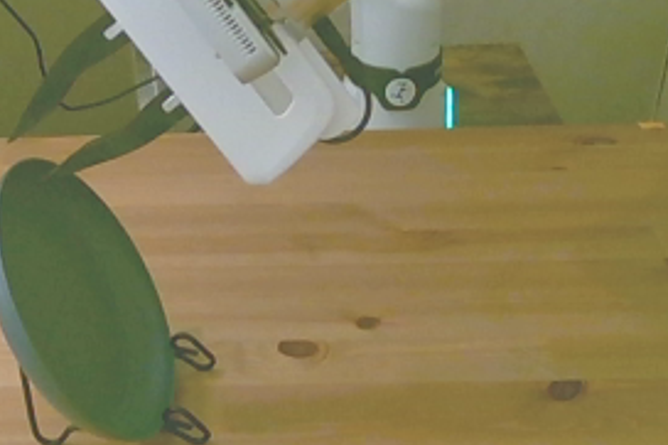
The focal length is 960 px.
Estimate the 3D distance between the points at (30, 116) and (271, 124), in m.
0.14
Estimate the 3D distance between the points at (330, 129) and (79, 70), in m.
0.15
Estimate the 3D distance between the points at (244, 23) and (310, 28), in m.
0.04
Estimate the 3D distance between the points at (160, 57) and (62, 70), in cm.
6.0
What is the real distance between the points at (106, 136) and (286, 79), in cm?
11.2
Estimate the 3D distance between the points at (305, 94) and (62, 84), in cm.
14.3
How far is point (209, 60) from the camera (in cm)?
54.9
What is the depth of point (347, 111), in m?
0.57
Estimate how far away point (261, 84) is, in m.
0.55
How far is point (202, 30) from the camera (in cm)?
54.6
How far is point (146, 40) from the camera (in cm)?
54.9
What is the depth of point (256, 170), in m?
0.56
